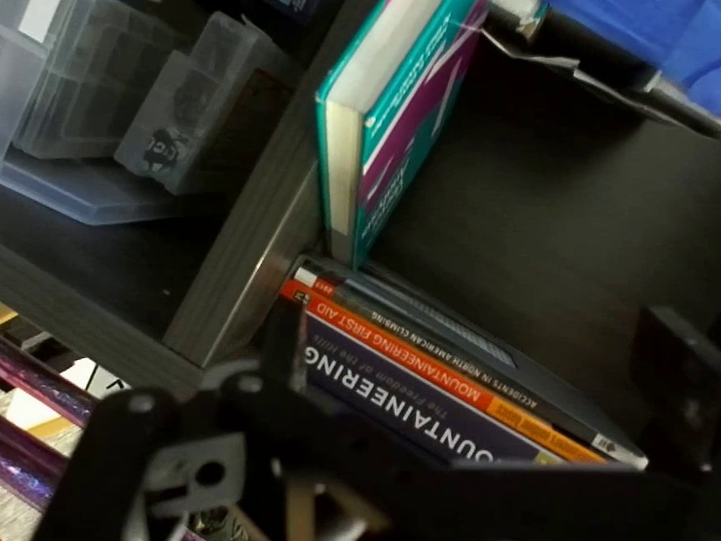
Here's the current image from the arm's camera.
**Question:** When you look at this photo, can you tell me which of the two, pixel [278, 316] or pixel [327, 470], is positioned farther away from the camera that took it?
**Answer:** Pixel [278, 316] is the farther one.

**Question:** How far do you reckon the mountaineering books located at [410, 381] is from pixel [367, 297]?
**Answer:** 5.8cm

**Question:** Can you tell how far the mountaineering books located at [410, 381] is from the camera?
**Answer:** I'd say 33.9cm.

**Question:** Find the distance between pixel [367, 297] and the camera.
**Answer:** Roughly 36.7cm from the viewpoint.

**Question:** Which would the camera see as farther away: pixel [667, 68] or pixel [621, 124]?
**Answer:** Pixel [621, 124] is further.

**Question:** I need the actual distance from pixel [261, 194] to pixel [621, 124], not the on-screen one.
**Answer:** Around 42.8cm.

